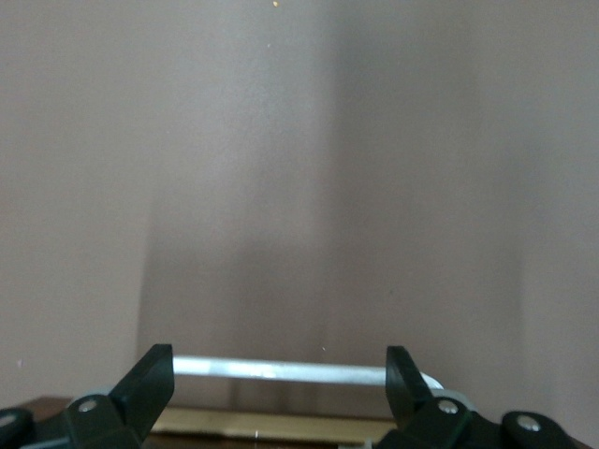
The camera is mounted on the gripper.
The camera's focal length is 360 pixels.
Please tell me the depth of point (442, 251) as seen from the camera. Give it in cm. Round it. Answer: 34
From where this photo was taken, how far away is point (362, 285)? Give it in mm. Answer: 337
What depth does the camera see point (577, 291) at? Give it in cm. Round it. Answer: 33
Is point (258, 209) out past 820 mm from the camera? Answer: No
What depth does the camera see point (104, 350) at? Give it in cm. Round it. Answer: 34
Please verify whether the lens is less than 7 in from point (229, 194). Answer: No
